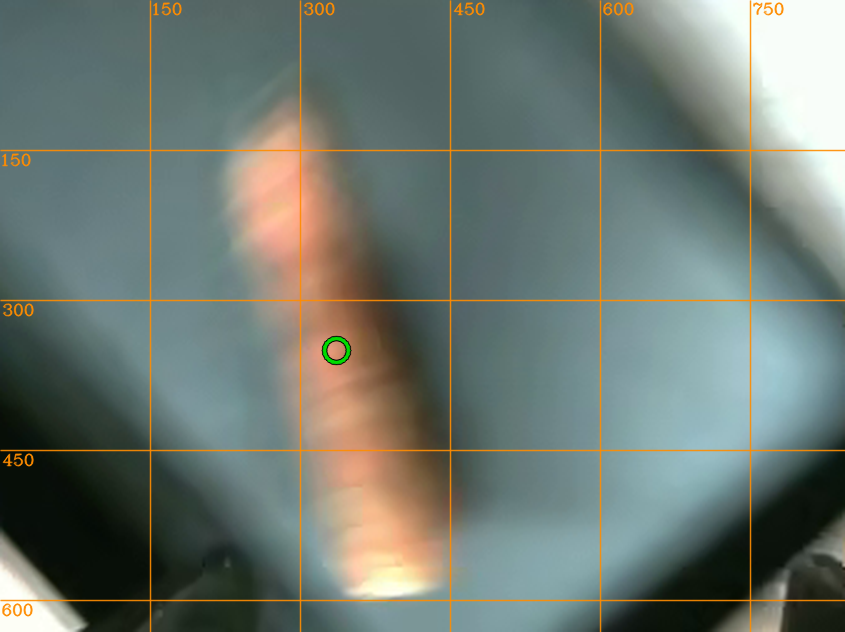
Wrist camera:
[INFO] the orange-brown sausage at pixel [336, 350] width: 1.3 inches
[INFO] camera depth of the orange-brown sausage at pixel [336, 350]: 7.8 inches
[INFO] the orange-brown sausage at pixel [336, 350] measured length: 5.1 inches
